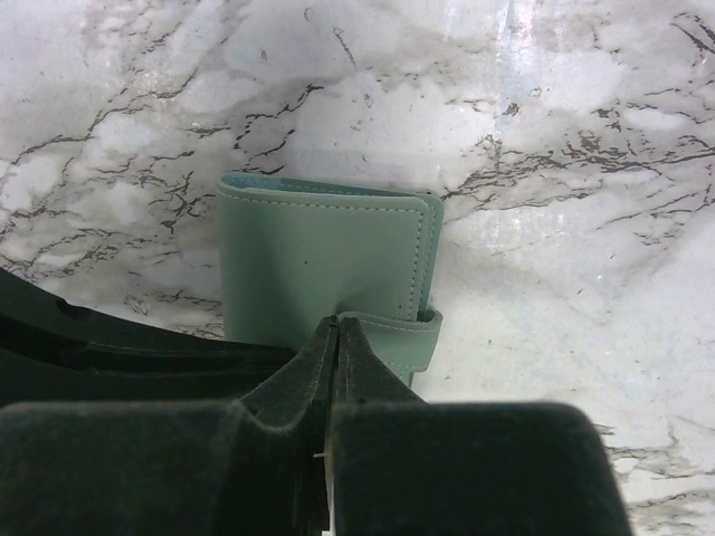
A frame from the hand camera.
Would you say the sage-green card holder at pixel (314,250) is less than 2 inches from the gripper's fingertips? Yep
